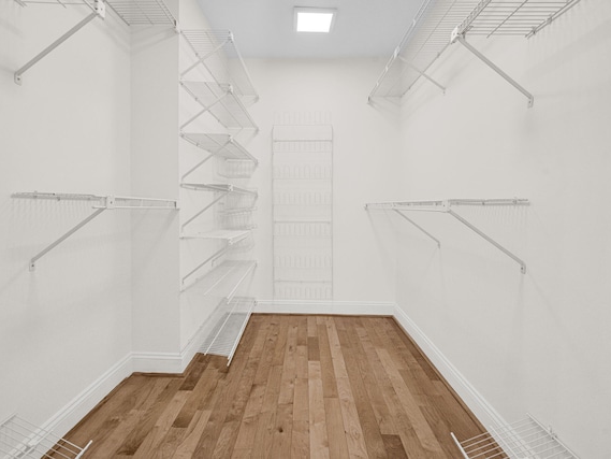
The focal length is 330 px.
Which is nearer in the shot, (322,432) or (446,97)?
(322,432)

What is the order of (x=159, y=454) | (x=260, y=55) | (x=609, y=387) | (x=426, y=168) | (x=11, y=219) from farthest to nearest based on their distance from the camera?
(x=260, y=55), (x=426, y=168), (x=159, y=454), (x=11, y=219), (x=609, y=387)

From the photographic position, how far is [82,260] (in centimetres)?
165

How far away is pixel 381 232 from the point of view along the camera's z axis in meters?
3.41

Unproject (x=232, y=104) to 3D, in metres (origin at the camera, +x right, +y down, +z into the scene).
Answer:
(-0.62, -1.05, 2.79)

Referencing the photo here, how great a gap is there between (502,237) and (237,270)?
2.19 meters

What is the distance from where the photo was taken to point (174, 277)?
6.94 feet

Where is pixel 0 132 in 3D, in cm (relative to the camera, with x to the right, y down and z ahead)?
(-112, -35, 120)

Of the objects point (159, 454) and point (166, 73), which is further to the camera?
point (166, 73)

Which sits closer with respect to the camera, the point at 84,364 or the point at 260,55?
the point at 84,364

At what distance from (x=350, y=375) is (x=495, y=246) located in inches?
48.7

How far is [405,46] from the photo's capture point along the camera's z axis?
123 inches

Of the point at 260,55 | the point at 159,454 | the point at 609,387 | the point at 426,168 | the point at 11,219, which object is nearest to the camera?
the point at 609,387

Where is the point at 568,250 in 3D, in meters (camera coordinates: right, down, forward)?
(0.93, 0.08, 1.20)

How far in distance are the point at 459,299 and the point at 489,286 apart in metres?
0.37

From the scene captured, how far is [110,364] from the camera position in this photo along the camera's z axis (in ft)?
6.33

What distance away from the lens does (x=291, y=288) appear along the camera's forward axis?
11.4ft

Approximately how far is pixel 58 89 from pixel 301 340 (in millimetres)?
2300

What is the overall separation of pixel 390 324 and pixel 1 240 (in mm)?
2933

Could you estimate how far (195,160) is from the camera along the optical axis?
2.41 m

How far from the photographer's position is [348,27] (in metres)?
2.80

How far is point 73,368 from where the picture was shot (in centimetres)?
161

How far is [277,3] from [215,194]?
1549 millimetres
